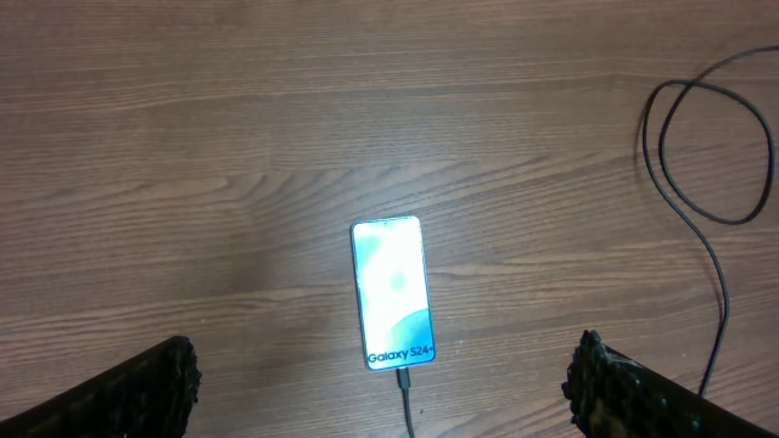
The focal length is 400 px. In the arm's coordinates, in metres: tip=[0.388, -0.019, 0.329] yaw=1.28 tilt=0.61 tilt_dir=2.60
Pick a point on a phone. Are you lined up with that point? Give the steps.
Phone: at (391, 275)
Spot straight below the gripper: (334, 292)
Gap right in the picture ~ 0.060 m
Gap up in the picture ~ 0.019 m
Picture right, in the arm's axes = (cos(yaw), sin(yaw)) = (cos(1.28), sin(1.28)) = (0.287, 0.958)
Picture up, in the arm's axes = (-sin(yaw), cos(yaw)) = (-0.958, 0.287)
Move = gap right * picture right + gap up * picture up = 0.060 * (0.287, 0.958) + 0.019 * (-0.958, 0.287) = (-0.001, 0.063) m
New position = tip + move = (0.388, -0.019) + (-0.001, 0.063) = (0.387, 0.044) m
Length of the move = sqrt((-0.001)**2 + 0.063**2) = 0.063 m
Lined up (within 0.02 m)? 0.063 >= 0.02, so no
